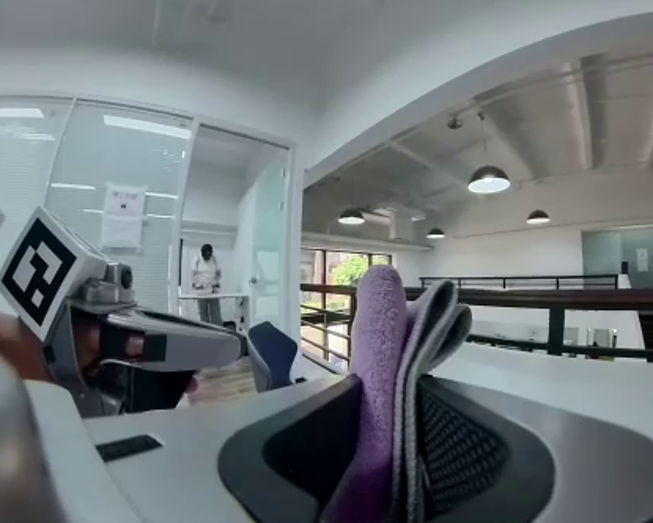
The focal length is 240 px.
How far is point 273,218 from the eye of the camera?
8.655ft

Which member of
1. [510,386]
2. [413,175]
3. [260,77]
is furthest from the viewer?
[413,175]

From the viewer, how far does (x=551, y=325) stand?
0.641m

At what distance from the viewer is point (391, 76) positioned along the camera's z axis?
5.033 ft

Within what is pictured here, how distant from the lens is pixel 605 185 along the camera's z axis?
9.463 ft

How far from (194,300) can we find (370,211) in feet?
12.971

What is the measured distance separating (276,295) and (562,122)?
5279 millimetres

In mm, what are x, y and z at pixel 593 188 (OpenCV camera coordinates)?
(6000, -1789, 3125)

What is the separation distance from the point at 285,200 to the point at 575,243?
635.3 centimetres

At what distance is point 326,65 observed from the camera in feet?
8.287

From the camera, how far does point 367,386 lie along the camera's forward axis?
0.318 ft

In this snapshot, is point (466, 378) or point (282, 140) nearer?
point (466, 378)

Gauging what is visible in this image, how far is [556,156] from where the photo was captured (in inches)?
130.00

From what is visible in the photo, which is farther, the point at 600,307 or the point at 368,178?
the point at 368,178

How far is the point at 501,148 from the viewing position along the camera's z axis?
3594 millimetres

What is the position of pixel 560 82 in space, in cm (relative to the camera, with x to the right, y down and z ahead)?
(298.0, -254.7, 172.9)

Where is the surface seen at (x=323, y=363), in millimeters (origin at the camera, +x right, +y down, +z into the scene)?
(-61, 1026, 2351)

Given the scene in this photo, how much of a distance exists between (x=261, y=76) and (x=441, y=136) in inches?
123.85

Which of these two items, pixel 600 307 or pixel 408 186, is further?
pixel 408 186

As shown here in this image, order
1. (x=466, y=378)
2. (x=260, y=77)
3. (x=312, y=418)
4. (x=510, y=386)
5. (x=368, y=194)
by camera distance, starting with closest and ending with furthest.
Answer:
(x=312, y=418) → (x=510, y=386) → (x=466, y=378) → (x=260, y=77) → (x=368, y=194)

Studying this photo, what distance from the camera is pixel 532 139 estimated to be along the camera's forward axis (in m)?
3.133

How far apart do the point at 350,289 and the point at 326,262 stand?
4.746 metres

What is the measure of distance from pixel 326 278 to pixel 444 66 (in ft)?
19.081
